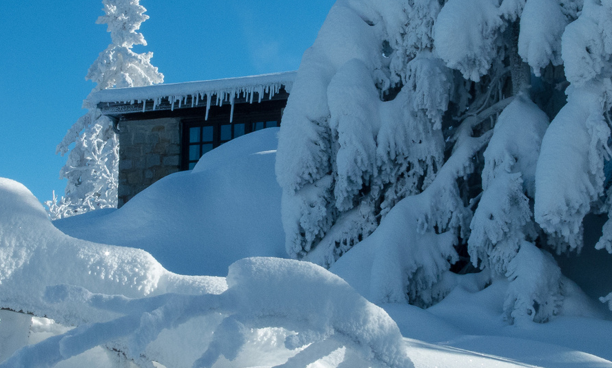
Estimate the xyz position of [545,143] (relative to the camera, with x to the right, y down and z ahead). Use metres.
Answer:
(1.97, -0.35, 5.59)

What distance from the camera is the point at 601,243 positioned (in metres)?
5.78

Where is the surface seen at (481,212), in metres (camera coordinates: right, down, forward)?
(1.52, 0.24, 5.90)

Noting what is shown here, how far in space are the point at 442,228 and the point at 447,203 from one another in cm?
26

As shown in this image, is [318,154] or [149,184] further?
[149,184]

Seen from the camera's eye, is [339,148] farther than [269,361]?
Yes

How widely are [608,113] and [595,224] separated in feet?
4.96

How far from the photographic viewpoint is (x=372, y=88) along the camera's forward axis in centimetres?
679

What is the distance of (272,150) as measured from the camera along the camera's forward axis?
9200 millimetres

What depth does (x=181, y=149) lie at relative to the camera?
439 inches

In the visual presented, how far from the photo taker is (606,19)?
5376 millimetres

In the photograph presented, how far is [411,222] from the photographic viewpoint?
6241 millimetres

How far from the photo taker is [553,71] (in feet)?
22.0

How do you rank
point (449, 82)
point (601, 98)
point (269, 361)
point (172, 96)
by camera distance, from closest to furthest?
point (269, 361) → point (601, 98) → point (449, 82) → point (172, 96)

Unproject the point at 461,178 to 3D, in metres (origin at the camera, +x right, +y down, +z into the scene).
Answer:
(1.51, -0.07, 6.58)

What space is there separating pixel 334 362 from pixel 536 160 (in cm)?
444

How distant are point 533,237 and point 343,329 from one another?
189 inches

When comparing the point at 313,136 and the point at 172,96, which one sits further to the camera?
the point at 172,96

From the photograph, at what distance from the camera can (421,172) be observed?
684 centimetres

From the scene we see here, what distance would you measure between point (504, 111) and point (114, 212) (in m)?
4.84

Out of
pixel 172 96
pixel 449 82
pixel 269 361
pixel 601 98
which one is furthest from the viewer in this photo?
pixel 172 96

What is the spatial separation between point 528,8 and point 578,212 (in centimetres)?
183

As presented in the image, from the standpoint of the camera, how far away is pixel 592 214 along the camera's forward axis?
6.97 metres
